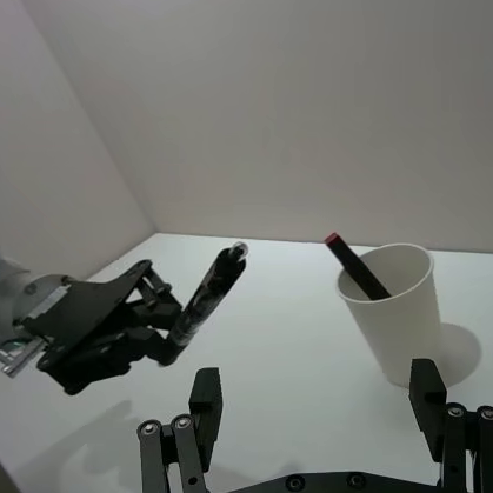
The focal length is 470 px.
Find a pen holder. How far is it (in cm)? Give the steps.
Position in the image: (399, 326)
Opposite edges: (371, 251), (433, 359)
Size in the image = sqrt((433 - 371)^2 + (359 - 251)^2) = 125 px
True size ≈ 11.1 cm
Distance = focal length * true size / size in the image = 470 * 11.1 / 125 = 41.7 cm
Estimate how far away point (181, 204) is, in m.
0.92
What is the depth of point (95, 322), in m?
0.28
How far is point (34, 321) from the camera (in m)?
0.31
